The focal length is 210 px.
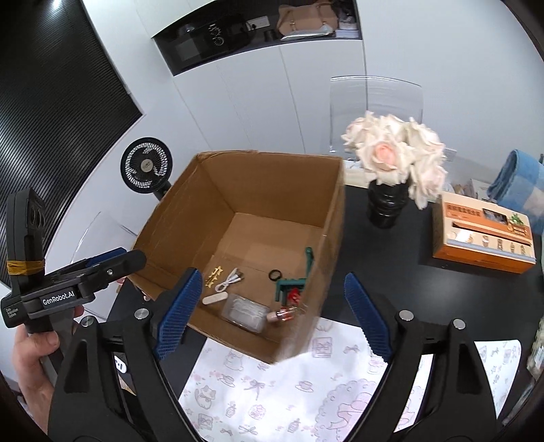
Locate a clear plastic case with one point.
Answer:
(245, 313)

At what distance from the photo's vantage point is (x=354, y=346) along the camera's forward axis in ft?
1.03

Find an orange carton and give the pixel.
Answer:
[483, 235]

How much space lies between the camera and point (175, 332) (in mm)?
80

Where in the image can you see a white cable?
(230, 277)

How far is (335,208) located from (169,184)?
84.7 centimetres

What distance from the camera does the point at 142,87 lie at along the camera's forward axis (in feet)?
3.25

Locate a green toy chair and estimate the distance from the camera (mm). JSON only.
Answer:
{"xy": [292, 282], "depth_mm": 346}

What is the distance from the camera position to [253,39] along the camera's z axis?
1.11 meters

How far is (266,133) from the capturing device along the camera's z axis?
4.590 ft

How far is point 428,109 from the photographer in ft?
2.53

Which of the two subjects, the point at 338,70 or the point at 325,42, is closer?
the point at 325,42

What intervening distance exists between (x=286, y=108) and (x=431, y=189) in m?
1.12

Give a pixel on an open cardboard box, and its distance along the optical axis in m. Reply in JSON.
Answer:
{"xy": [272, 180], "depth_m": 0.384}

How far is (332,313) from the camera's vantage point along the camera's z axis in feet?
1.20

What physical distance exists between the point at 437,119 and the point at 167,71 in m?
1.76

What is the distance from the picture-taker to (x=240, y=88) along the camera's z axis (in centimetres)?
112.9

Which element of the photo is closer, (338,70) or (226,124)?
(338,70)

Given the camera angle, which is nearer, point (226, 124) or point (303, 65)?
point (303, 65)

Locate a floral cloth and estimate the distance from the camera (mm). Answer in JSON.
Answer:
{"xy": [289, 391], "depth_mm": 292}

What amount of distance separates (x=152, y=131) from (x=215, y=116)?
478 mm

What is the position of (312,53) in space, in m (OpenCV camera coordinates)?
(0.201, -0.808, 0.806)

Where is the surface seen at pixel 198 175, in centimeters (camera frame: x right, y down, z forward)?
(-15.6, -8.3, 41.5)
